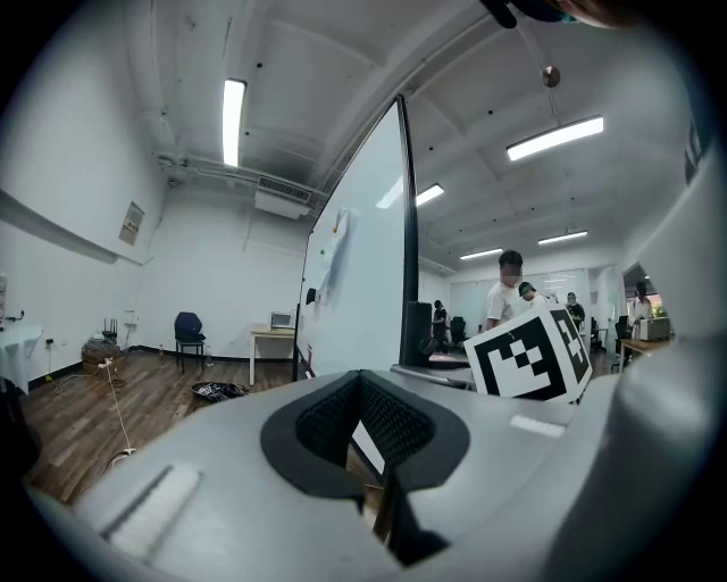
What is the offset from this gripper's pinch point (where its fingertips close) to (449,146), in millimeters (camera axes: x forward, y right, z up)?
(1842, 1292, 2183)

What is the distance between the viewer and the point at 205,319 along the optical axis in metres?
2.258

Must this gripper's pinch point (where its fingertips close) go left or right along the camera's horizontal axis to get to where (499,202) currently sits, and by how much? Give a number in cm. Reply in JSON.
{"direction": "right", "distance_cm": 302.9}

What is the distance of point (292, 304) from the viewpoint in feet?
10.258

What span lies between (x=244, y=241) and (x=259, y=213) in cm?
63.7

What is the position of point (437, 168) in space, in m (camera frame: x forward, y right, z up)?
(2.455, 1.305, 2.066)

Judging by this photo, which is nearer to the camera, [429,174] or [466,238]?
[429,174]

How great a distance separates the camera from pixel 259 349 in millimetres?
2690

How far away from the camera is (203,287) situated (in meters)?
2.286

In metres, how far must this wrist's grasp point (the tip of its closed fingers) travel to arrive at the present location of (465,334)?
5.850

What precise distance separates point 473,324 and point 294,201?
562.1cm

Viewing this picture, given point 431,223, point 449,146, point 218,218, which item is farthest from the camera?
point 431,223

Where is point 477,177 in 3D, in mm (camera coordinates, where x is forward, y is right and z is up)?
(2455, 2109, 2025)

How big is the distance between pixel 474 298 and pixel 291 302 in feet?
16.992

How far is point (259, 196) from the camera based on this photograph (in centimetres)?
233.7

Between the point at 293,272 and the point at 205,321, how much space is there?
1.818 metres

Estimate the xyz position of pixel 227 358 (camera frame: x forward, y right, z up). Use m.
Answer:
(2.400, -2.318, -1.210)

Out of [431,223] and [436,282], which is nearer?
[431,223]

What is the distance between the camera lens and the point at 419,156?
225.9 cm

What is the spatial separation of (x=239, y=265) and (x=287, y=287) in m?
0.971

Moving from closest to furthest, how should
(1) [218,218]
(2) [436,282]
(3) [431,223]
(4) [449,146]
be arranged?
(4) [449,146] < (1) [218,218] < (3) [431,223] < (2) [436,282]

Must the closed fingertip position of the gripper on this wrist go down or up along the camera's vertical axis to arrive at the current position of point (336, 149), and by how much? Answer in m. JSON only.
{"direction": "up", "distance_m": 2.108}

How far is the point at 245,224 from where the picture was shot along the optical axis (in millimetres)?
2720

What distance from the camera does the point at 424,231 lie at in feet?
15.562

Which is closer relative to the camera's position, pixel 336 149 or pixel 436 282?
pixel 336 149

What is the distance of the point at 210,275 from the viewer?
2359mm

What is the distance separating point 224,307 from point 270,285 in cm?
90.6
